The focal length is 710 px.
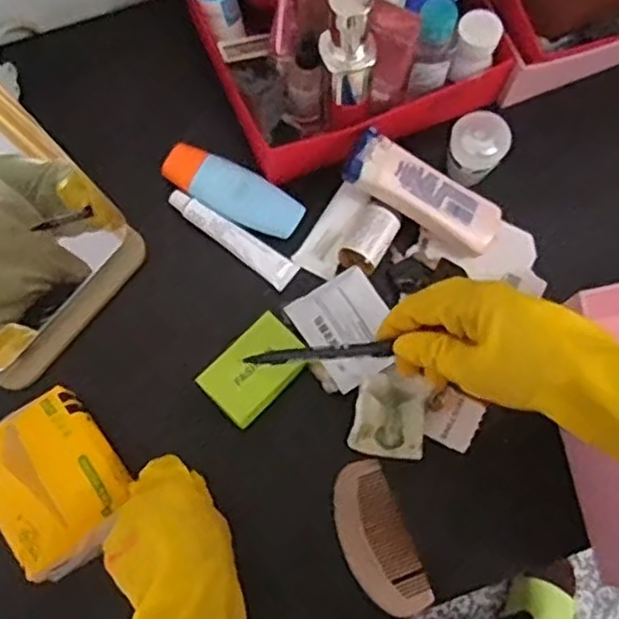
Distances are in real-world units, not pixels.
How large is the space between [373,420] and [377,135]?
228 millimetres

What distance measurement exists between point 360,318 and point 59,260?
62.3 centimetres

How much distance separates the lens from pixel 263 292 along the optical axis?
0.604 metres

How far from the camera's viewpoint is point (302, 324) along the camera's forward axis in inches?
22.07

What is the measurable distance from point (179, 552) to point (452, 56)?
43.6 cm

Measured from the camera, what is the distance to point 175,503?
1.468 ft

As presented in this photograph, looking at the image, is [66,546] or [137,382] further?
[137,382]

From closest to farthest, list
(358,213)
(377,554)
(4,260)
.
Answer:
(377,554), (358,213), (4,260)

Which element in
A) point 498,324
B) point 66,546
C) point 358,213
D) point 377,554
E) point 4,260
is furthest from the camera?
point 4,260

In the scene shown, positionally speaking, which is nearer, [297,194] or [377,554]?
[377,554]

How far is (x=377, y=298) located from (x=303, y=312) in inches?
2.40

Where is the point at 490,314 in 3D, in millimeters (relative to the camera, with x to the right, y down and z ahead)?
(102, 3, 406)

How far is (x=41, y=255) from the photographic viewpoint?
1.001m

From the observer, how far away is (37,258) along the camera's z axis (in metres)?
0.991

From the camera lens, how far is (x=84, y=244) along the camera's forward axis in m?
1.065

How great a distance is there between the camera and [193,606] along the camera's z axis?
0.411 m

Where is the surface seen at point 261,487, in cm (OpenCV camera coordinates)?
(-3.8, 14.1, 55.4)

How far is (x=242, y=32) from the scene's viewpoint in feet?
2.064

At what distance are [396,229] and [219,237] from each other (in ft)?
0.487

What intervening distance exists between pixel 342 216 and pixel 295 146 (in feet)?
0.228

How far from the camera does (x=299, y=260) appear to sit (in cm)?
60.4

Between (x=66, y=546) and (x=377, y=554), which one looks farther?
(x=377, y=554)

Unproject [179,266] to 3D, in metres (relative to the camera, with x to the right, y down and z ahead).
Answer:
(-0.113, -0.037, 0.606)
